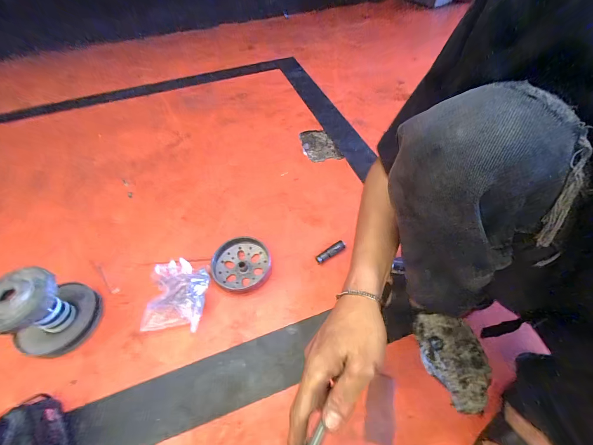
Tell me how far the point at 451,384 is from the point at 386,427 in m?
0.152

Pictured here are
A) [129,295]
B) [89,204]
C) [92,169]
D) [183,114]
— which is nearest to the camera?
[129,295]

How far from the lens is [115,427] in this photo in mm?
443

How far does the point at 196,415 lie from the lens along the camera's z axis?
0.465 m

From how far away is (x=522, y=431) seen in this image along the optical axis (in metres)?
0.389

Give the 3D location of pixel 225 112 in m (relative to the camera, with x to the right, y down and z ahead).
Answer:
(-0.290, -0.448, 1.065)

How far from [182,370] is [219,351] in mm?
73

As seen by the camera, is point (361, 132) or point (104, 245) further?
point (361, 132)

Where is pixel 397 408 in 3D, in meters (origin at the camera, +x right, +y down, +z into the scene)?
(0.176, 0.324, 0.455)

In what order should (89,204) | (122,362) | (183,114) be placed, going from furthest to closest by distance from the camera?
(183,114) > (89,204) > (122,362)

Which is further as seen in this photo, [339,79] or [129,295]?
[339,79]

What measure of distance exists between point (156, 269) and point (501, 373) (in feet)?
2.324

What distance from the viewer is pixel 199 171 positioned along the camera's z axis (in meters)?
0.847

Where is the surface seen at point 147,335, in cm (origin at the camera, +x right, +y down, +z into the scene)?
(-31.1, 23.6, 54.5)

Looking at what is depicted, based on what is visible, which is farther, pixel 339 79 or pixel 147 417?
pixel 339 79

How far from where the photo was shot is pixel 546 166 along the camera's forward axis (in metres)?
0.178

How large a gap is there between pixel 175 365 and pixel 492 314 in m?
0.650

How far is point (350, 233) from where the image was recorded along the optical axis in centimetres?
65.1

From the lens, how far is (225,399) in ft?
1.543

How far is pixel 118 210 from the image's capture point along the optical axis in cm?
76.5

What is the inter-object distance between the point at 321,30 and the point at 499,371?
1811 millimetres

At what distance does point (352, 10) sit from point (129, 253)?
206.4 cm

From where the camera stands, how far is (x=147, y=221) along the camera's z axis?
732mm
